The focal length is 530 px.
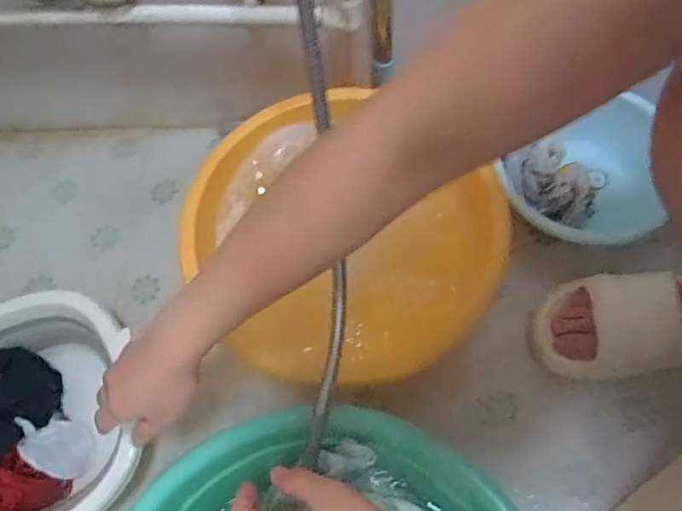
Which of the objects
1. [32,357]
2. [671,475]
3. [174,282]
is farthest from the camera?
[174,282]

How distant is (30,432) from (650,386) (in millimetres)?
682

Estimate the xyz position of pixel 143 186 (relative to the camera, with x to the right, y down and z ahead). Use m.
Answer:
(-0.288, -0.101, 0.776)

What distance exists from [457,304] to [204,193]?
32.0cm

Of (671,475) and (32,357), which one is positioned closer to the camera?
(671,475)

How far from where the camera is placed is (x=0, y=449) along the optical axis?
1.839 feet

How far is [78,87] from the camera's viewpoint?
0.716 m

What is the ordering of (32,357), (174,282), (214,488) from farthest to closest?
(174,282) → (32,357) → (214,488)

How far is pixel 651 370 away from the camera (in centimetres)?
59.0

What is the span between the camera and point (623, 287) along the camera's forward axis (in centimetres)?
60.0

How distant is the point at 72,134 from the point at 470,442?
2.324ft

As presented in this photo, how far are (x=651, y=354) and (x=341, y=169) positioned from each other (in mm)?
465

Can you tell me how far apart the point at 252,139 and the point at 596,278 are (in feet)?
1.416

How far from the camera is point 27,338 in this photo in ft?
2.054

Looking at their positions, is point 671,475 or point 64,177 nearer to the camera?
point 671,475

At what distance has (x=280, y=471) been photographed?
1.259ft

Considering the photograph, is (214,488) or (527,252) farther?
(527,252)

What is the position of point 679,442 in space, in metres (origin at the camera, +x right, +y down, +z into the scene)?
(0.359, 0.199, 0.566)

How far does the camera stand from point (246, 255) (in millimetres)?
334

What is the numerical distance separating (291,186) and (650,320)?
0.471m

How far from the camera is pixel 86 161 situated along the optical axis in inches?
31.13

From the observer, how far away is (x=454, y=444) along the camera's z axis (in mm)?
601

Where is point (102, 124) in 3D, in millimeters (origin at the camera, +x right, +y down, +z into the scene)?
(-354, -194, 791)
